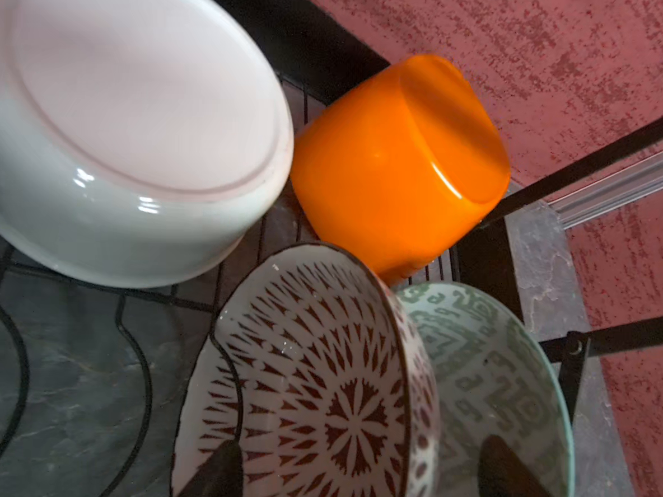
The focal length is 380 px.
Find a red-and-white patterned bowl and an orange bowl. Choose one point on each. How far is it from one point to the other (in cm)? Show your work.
Red-and-white patterned bowl: at (316, 333), depth ≈ 16.4 cm
Orange bowl: at (398, 175), depth ≈ 18.4 cm
Offset in the image plane ≈ 7.8 cm
Depth offset = 18.4 − 16.4 = 2.0 cm
Total distance = √(offset in the image plane² + depth offset²) = √(7.8² + 2.0²) = 8.1 cm
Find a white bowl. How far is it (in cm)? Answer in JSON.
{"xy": [118, 98], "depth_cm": 11.4}
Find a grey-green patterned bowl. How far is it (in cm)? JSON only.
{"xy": [499, 394], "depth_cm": 17.9}
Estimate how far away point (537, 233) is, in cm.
47.4
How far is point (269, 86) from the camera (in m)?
0.154
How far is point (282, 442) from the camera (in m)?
0.160
